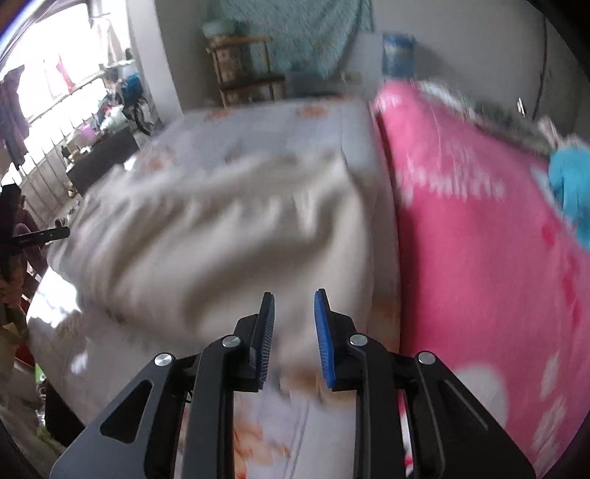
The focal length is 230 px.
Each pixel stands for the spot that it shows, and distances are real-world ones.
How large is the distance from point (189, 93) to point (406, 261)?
193.1 centimetres

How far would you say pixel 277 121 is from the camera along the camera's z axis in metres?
0.46

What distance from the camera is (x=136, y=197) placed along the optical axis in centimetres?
25.4

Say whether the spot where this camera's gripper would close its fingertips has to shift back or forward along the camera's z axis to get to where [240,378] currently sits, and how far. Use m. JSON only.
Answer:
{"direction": "back", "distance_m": 0.065}

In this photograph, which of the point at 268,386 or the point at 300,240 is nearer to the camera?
the point at 268,386

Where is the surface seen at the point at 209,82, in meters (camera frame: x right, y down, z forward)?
(-0.721, -1.393, 1.506)

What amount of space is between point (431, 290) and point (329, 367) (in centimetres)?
14.6

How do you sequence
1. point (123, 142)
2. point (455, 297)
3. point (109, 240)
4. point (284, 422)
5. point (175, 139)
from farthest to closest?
point (123, 142) → point (175, 139) → point (109, 240) → point (455, 297) → point (284, 422)

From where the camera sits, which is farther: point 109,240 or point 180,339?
point 109,240

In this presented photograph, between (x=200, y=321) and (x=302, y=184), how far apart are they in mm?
174

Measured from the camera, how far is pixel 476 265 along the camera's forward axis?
157 mm

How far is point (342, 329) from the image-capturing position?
88mm

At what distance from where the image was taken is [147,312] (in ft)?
0.53

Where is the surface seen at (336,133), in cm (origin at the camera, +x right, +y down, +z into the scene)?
(8.2, -20.5, 38.1)

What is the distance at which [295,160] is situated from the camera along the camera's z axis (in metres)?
0.27

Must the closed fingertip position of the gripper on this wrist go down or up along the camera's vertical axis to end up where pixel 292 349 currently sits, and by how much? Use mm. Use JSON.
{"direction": "down", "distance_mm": 36}

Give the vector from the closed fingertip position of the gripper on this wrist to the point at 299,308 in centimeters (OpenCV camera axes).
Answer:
(0.4, 1.1, 3.1)

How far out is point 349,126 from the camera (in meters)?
0.39

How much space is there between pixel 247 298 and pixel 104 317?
20.5cm

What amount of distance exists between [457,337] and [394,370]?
11.3cm

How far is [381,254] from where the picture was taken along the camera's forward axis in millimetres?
204

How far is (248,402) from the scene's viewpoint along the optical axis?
0.14 meters

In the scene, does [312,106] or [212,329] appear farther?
[312,106]

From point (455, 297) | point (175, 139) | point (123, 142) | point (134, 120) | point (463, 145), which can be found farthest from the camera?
point (134, 120)

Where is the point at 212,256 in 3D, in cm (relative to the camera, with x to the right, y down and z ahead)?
(-6.8, 1.1, 18.6)

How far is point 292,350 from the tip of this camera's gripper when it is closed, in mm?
39

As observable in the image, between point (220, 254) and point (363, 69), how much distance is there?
6.343 ft
